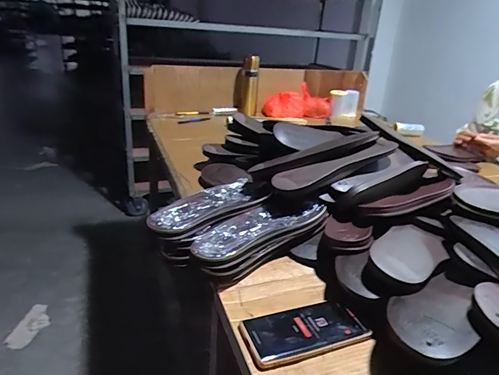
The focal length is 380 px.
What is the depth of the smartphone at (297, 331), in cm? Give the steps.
Opposite edges: (248, 347), (357, 318)
Real size parallel to the image plane ≈ 14.9 cm
Size in pixels = √((357 − 248)² + (347 − 318)²) = 113 px
Depth = focal length × real size ÷ size in pixels = 380 × 14.9 ÷ 113 = 50.1 cm
